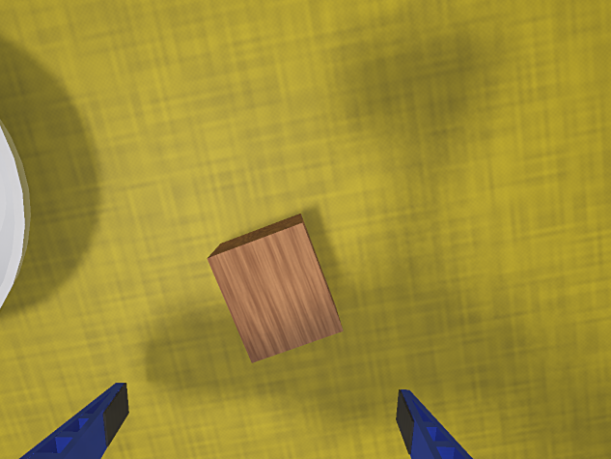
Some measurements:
The lateral move that lines the hand up with the block at (x=275, y=288) is 6 millimeters right.
The spot at (x=114, y=340) lies roughly 66 millimeters from the fingertips.
The distance from the fingertips to the spot at (x=160, y=194) is 87 millimeters.
The spot at (x=453, y=337) is positioned to the gripper's right.
From the lens, the block at (x=275, y=288) is about 123 millimeters away.
